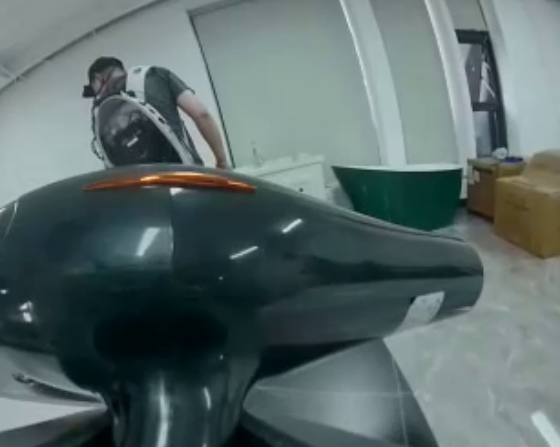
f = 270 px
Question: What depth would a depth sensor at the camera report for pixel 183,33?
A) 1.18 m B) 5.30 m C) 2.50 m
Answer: C

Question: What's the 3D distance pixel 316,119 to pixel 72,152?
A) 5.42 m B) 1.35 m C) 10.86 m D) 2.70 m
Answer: D

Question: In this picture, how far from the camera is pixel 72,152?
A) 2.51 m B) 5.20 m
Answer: A

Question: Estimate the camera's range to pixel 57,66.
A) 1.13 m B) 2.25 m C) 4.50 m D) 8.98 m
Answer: B

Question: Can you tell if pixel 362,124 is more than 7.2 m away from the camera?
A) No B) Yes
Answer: A

